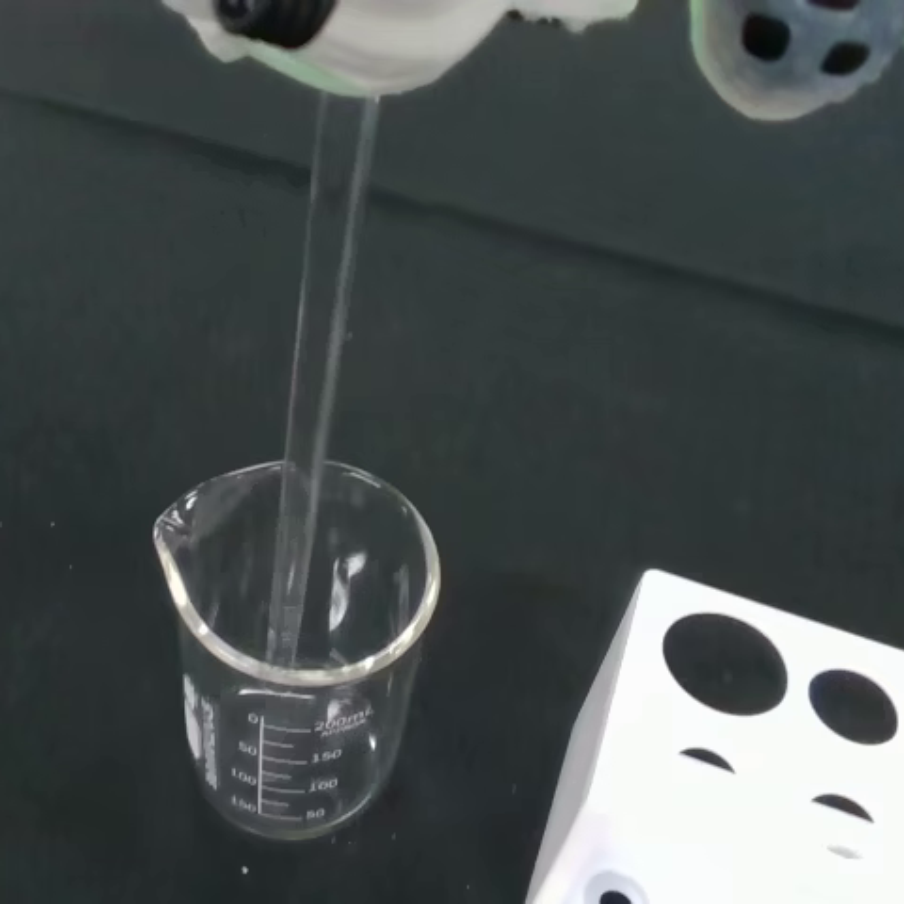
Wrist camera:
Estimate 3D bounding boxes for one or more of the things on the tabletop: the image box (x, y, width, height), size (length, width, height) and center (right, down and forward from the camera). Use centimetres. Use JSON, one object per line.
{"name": "clear glass beaker", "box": [154, 461, 285, 379], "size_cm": [6.8, 6.7, 9.9], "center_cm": [-4.5, 6.0, 32.2]}

